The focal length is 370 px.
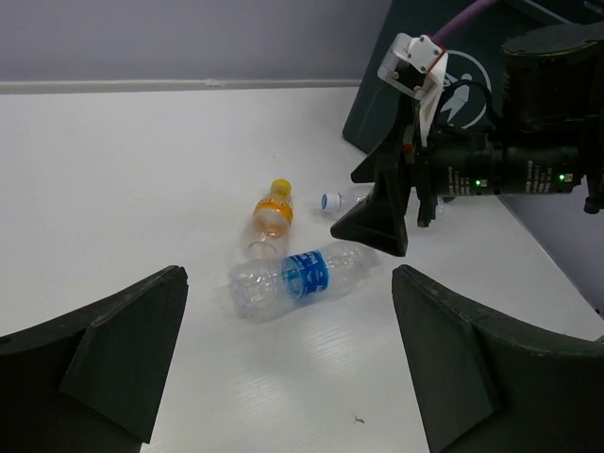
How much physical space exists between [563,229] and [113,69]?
0.904 metres

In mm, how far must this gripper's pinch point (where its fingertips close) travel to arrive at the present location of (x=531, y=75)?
212

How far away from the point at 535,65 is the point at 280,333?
0.375 meters

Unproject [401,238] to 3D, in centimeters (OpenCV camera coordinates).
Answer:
(8.4, 0.6, 32.1)

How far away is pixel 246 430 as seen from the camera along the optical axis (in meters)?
0.391

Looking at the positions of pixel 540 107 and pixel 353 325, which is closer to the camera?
pixel 540 107

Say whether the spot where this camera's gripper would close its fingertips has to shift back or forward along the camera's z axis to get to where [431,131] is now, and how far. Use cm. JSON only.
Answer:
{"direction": "forward", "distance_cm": 15.5}

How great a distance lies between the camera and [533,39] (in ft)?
0.806

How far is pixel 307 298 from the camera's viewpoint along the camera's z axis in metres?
0.506

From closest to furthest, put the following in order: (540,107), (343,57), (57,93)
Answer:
(540,107)
(57,93)
(343,57)

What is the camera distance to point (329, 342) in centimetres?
47.8

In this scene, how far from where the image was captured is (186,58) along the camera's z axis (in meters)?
0.689

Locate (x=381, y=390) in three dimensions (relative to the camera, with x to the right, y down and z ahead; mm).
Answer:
(97, 199, 461)

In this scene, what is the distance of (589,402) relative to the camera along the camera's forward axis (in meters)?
0.053

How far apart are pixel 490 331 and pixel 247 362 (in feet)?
1.287

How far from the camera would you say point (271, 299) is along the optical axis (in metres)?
0.469

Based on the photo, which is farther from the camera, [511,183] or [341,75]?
[341,75]

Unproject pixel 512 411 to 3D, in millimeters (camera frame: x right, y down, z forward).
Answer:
(38, 33, 67)

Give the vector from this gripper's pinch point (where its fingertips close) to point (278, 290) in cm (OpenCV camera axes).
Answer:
(-2.6, 5.6, 30.8)

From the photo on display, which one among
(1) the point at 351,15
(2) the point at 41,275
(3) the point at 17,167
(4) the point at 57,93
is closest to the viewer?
(2) the point at 41,275

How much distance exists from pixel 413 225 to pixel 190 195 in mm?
381

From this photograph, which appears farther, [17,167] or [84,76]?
[84,76]

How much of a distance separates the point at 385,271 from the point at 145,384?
1.620 ft

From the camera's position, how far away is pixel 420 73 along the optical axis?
0.264 metres

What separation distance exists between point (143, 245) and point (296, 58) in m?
0.539

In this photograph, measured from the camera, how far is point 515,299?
2.033 ft

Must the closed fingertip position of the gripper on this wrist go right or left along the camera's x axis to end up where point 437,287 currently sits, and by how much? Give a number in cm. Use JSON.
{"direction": "right", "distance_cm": 4.8}
